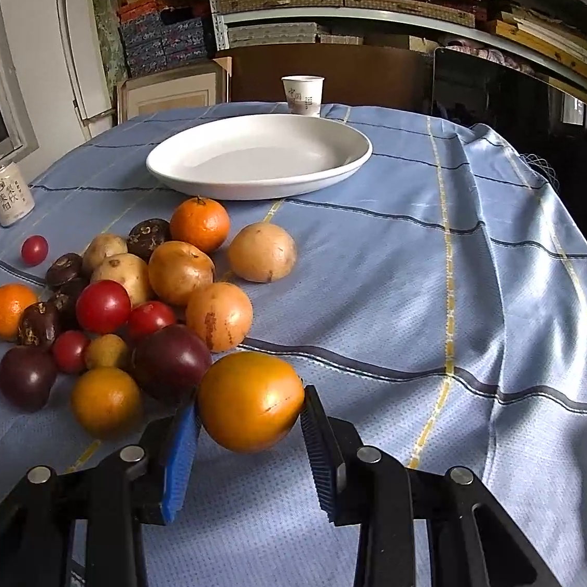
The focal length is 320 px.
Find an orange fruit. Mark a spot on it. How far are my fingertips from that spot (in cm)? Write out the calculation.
Where the fingertips would meet: pixel (254, 402), depth ~ 12.9 cm
Orange fruit: pixel (251, 396), depth ~ 10.3 cm
Forward = object depth - fingertip depth = 10.3 - 12.9 = -2.6 cm
Right of the fingertips ~ -0.1 cm
Down from the fingertips ~ -1.0 cm
Total distance = sqrt(forward**2 + right**2 + down**2) = sqrt((-2.6)**2 + (-0.1)**2 + (-1.0)**2) = 2.8 cm
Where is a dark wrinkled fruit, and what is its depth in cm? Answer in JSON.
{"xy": [41, 319], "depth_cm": 17.5}
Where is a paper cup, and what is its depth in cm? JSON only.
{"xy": [303, 89], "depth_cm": 43.5}
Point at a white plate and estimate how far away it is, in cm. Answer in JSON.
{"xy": [245, 157], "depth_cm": 36.8}
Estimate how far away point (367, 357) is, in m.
0.168
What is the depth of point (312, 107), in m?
0.461
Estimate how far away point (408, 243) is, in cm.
23.1
